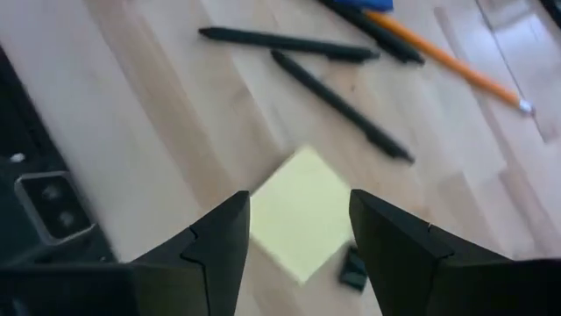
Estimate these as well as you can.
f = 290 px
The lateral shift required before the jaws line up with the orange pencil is 8.1 cm right.
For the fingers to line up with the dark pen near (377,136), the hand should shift 6.7 cm right.
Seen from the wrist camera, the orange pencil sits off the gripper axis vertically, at 7.7 cm up.
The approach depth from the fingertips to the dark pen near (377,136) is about 12.4 cm.
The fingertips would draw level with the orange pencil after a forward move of 16.7 cm.
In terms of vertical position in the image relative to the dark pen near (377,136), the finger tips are further down.
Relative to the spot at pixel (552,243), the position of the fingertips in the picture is higher.
